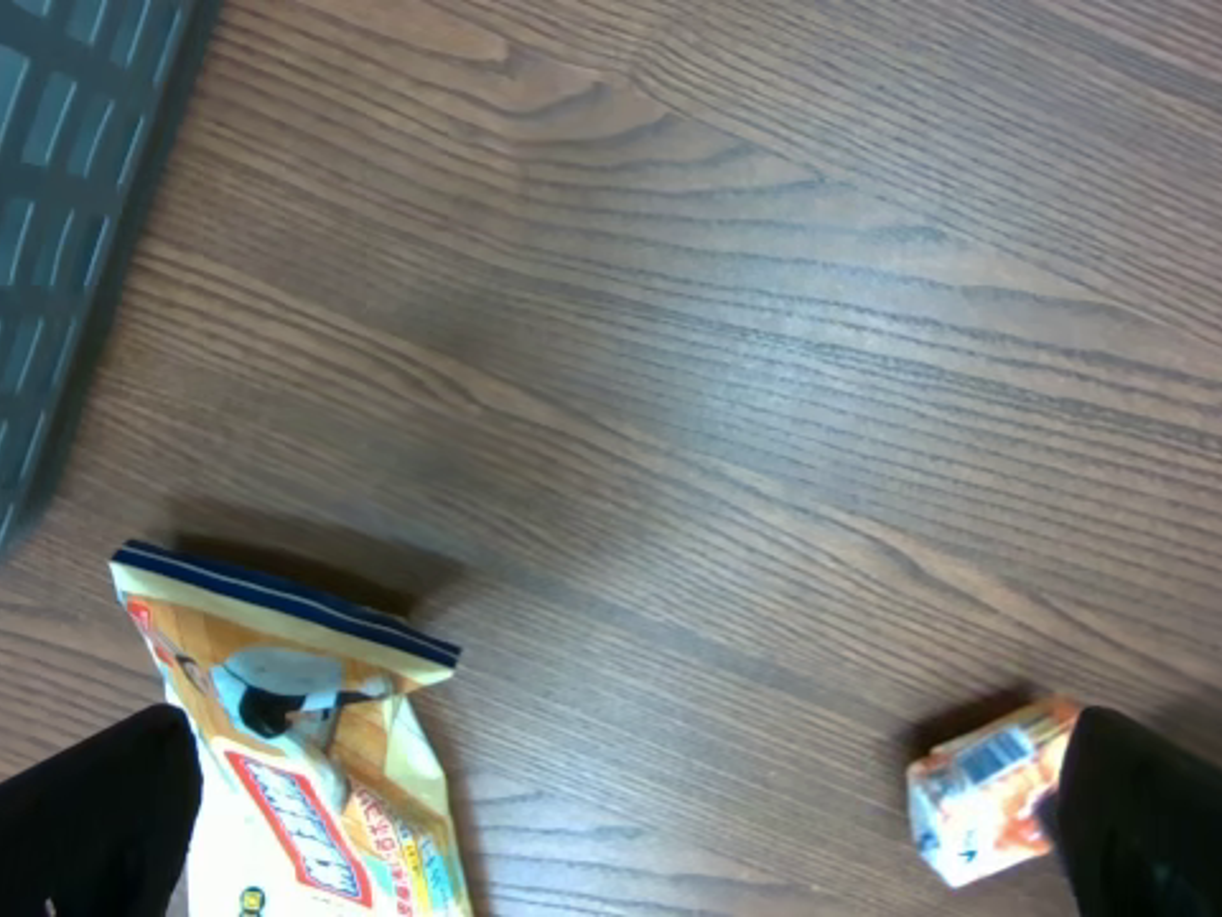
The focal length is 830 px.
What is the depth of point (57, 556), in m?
0.345
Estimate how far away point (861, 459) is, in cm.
34.2
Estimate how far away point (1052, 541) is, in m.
0.348
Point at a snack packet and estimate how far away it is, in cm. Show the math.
Pixel: (981, 780)
Opposite edges: (978, 728), (1029, 856)
Apparent size = √((1029 − 978)² + (856 − 728)²) = 138 px
Actual size ≈ 5.4 cm
Depth = focal length × actual size ÷ apparent size = 830 × 5.4 ÷ 138 = 32.5 cm
